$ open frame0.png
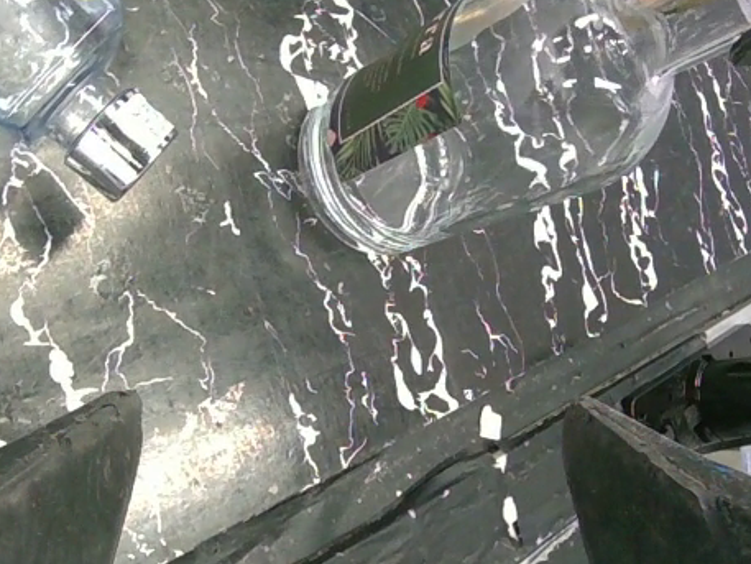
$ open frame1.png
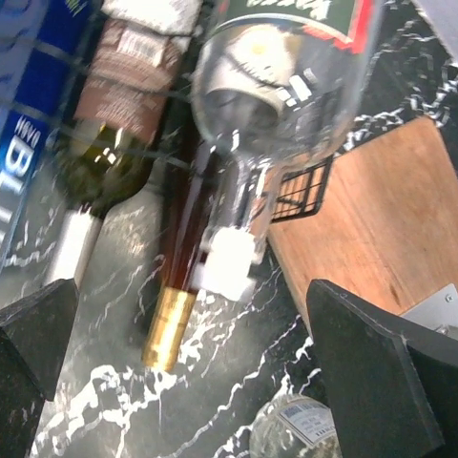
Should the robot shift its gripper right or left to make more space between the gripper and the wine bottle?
right
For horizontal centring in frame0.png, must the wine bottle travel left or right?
left
